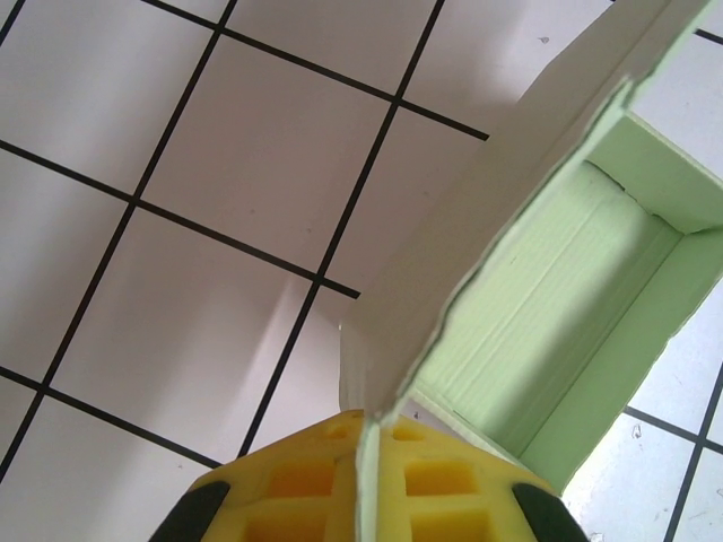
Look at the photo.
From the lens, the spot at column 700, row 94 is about 232 mm away.
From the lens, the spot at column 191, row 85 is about 227 mm away.
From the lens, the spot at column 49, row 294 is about 215 mm away.
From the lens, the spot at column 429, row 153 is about 226 mm away.
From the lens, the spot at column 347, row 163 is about 225 mm away.
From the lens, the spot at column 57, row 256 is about 217 mm away.
